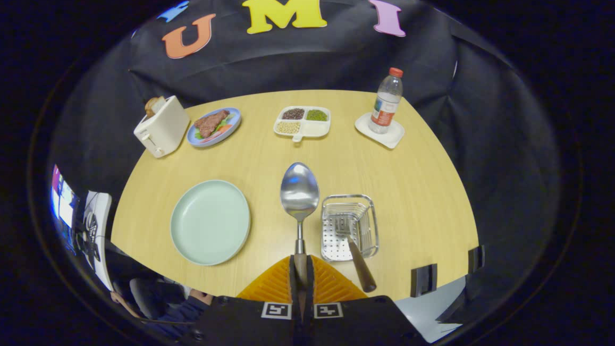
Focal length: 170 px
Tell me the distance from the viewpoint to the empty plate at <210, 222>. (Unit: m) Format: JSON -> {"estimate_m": 0.318}
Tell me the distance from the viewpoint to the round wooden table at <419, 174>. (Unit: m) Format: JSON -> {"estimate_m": 0.386}
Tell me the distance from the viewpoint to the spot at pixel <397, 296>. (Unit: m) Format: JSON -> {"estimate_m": 0.198}
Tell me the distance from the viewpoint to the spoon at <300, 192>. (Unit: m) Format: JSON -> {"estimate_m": 0.160}
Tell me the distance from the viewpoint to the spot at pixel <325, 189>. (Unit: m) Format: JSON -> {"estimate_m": 0.370}
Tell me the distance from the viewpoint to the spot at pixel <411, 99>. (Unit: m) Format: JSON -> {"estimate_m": 0.707}
